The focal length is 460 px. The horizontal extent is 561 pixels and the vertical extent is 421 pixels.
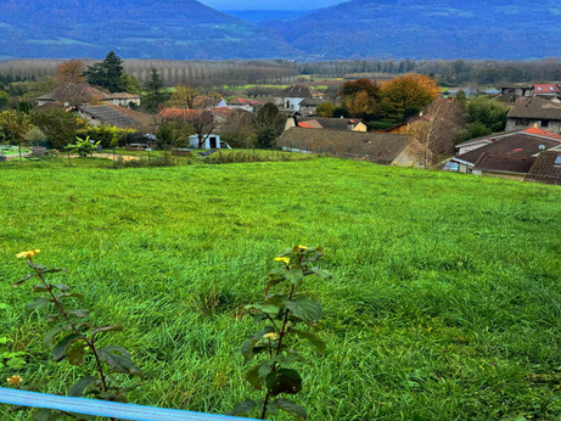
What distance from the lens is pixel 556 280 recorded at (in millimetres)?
5361

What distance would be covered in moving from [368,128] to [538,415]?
203 feet

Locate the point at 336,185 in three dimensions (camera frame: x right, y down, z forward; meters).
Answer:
(1.71, -0.79, 15.02)

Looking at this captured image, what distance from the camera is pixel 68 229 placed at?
6.29 m

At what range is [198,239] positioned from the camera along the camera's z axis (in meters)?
6.48

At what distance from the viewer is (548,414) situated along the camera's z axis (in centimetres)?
282

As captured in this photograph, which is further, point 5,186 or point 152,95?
point 152,95

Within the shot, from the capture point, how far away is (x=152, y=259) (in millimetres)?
5059

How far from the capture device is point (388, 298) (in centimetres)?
442

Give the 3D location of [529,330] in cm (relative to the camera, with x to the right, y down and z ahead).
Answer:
(197, 96, 398)

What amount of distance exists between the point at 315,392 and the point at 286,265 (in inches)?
48.0

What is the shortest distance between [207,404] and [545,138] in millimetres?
47217

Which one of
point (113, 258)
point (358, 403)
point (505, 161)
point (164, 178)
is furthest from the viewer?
point (505, 161)

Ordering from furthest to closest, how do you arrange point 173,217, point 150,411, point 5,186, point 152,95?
point 152,95, point 5,186, point 173,217, point 150,411

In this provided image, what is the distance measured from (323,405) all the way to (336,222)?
6.20m

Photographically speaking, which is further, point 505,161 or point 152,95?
point 152,95

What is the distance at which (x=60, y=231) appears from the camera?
6.14 m

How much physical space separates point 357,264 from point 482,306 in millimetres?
1482

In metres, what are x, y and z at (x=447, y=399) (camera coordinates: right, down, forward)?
(0.95, 1.10, 2.81)

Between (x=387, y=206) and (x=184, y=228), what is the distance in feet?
19.2

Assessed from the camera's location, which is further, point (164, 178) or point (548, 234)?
point (164, 178)

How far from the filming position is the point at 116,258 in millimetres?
4946

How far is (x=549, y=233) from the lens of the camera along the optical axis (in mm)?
8630
